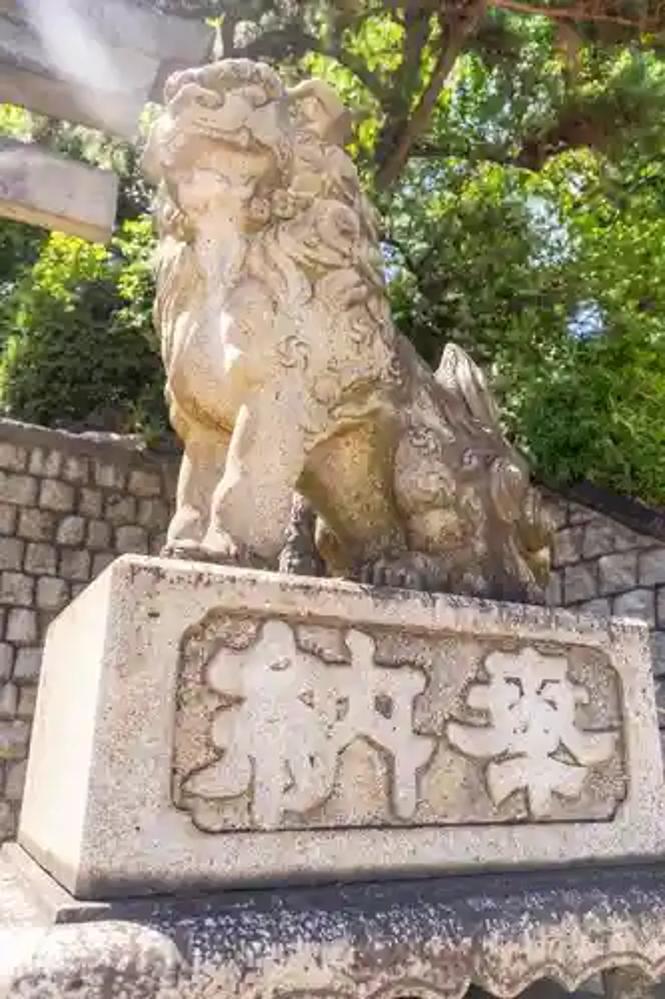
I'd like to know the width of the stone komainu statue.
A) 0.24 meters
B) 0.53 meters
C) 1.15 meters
B)
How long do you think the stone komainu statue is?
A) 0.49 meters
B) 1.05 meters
B)
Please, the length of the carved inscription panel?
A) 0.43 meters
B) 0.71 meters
B)
